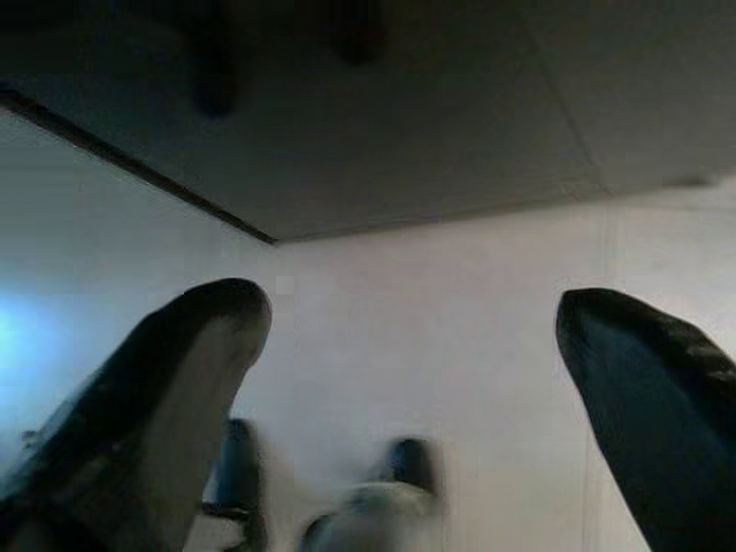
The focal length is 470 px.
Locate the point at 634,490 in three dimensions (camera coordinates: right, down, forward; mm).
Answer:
(45, 38, 79)

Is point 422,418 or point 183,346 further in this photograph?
point 422,418

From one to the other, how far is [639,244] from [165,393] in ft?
2.106

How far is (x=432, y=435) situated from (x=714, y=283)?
39.2 cm

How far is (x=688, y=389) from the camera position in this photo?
0.209 feet

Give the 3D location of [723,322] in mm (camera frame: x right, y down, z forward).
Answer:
(427, 63, 556)

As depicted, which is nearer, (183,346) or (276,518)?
(183,346)

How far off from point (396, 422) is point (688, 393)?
584mm

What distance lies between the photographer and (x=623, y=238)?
0.590 m

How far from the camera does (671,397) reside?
67mm

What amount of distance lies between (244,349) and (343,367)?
560 millimetres

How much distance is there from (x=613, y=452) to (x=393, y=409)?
0.559 meters

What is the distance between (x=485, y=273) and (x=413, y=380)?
0.172m

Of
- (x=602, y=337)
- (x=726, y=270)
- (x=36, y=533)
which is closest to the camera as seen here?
(x=36, y=533)

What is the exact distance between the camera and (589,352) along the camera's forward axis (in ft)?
0.285

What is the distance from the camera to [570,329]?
95 mm

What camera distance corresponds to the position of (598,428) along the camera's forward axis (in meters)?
0.089

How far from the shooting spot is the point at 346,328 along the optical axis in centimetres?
64.3

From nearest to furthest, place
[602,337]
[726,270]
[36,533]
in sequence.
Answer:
[36,533], [602,337], [726,270]

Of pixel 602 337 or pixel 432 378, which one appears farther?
pixel 432 378

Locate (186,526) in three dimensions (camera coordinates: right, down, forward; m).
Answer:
(-0.028, 0.039, 0.071)

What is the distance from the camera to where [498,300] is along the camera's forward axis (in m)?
0.609

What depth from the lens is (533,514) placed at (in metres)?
0.572
